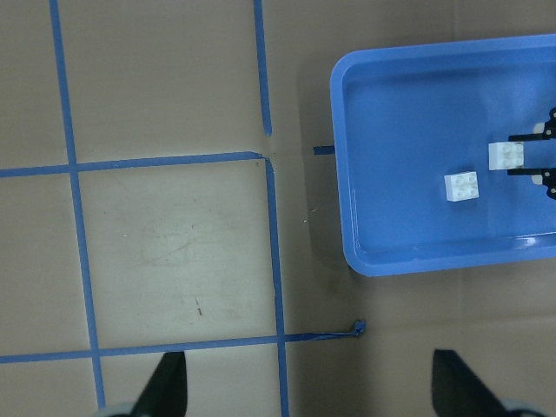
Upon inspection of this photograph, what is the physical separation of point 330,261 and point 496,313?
0.764 ft

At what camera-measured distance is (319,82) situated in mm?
493

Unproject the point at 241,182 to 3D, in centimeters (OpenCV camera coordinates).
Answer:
(-4.9, -3.5, 50.3)

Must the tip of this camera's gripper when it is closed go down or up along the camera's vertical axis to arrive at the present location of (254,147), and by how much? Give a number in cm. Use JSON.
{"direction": "up", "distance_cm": 13.5}

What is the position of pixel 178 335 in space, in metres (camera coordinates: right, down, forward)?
(-0.132, 0.163, 0.522)

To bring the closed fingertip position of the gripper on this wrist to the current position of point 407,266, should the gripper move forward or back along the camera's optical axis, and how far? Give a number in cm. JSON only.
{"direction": "forward", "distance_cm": 33.1}

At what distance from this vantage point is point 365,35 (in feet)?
1.604

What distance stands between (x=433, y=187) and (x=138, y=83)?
387 mm

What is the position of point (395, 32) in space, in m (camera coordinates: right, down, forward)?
(0.140, -0.216, 0.490)

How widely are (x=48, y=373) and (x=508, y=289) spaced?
612 mm

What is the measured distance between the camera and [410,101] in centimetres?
49.7

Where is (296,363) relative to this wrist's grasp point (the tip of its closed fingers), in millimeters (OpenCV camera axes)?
(9, 145, 371)

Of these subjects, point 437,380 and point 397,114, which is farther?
point 397,114

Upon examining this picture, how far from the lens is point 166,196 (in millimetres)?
502

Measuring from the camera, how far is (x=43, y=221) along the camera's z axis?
1.640 ft

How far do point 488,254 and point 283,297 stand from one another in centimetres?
25.9

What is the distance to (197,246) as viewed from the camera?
51.0cm

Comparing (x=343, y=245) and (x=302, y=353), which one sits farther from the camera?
(x=302, y=353)

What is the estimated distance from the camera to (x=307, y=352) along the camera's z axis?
20.87 inches

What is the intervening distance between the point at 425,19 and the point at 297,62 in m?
0.164

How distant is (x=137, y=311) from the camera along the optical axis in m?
0.516

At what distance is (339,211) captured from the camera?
51.1cm

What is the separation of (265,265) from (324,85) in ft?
0.775

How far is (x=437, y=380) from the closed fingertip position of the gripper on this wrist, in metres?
0.047
